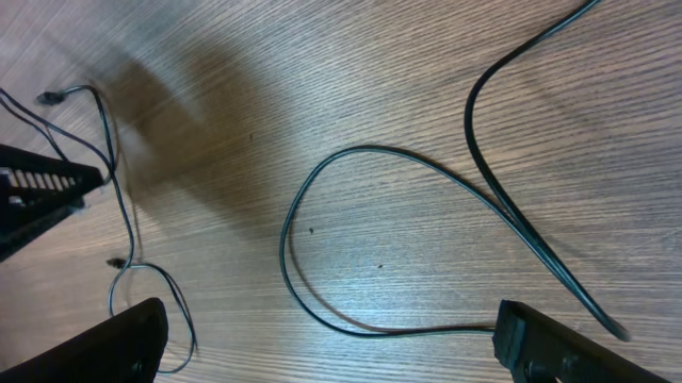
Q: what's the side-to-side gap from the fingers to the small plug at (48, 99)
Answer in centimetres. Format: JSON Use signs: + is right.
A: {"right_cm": -28.7}
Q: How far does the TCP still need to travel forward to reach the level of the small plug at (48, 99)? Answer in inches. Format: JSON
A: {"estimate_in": 10.6}
